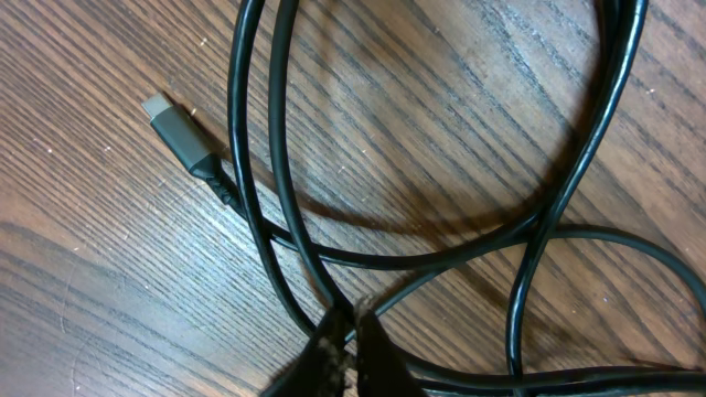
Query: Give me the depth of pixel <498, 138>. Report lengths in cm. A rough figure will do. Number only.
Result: 11
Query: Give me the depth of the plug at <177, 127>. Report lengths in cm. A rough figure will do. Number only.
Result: 12
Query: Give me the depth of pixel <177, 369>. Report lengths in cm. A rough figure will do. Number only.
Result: 17
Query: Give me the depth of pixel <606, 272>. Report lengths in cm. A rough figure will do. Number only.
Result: 12
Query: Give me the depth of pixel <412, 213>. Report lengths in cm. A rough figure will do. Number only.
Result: 12
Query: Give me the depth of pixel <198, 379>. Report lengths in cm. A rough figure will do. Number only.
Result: 17
